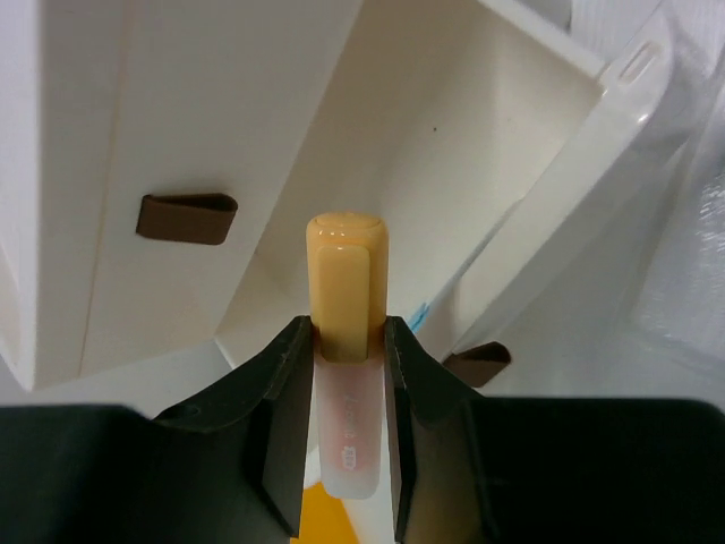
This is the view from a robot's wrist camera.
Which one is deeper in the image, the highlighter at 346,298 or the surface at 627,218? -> surface at 627,218
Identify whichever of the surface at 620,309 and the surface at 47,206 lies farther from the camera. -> surface at 620,309
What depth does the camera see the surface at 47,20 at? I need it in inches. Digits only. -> 4.2
